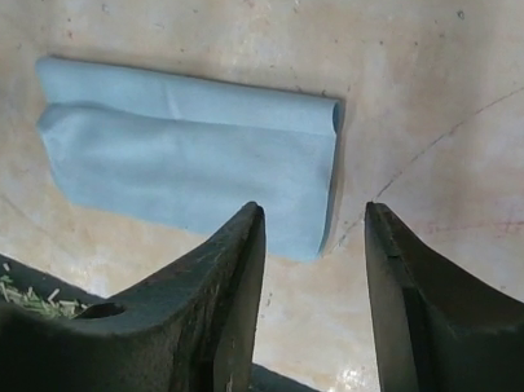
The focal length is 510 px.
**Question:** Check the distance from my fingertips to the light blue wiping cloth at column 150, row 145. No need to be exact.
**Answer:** The fingertips are 10 cm from the light blue wiping cloth.

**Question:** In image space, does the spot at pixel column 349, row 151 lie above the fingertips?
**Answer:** Yes.

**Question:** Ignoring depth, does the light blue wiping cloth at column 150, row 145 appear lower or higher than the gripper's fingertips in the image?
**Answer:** In the image, the light blue wiping cloth at column 150, row 145 appears higher than the gripper's fingertips.

